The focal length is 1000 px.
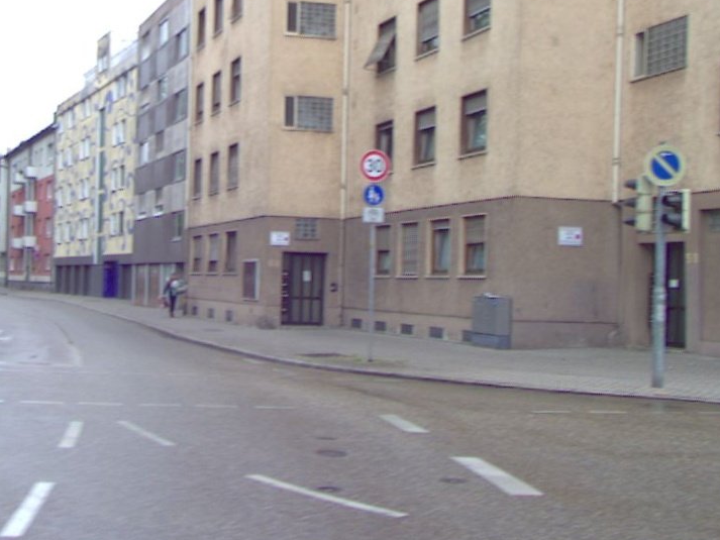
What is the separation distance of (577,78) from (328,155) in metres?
9.70

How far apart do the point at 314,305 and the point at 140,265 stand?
21587mm

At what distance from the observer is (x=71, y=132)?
7202 centimetres

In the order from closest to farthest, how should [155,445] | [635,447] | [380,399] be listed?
[155,445] < [635,447] < [380,399]

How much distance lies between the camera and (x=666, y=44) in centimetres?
2370

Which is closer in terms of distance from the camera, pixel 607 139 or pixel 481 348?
pixel 481 348

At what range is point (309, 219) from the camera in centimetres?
3199

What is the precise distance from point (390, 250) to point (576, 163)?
7.32 meters

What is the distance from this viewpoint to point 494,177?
2478 centimetres

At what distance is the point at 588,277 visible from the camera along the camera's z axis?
24554mm

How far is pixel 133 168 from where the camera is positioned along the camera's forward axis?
58413 mm

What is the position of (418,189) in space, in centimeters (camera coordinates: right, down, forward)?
(147, -209, 2810)

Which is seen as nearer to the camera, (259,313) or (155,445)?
(155,445)

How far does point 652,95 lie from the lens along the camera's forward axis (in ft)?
78.8

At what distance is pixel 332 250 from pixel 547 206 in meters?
9.60

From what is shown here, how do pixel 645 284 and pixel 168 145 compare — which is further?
pixel 168 145

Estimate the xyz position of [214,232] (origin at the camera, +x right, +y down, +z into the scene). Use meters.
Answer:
(-5.48, -1.36, 37.40)

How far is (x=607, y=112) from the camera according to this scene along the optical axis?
961 inches

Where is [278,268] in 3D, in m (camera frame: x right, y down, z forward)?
(-2.59, -0.02, 31.46)

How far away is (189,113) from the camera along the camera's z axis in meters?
39.9

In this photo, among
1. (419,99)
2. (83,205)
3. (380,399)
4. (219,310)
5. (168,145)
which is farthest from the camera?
(83,205)

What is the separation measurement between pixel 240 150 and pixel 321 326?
23.5ft

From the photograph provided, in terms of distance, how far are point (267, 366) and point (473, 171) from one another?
10.0 m
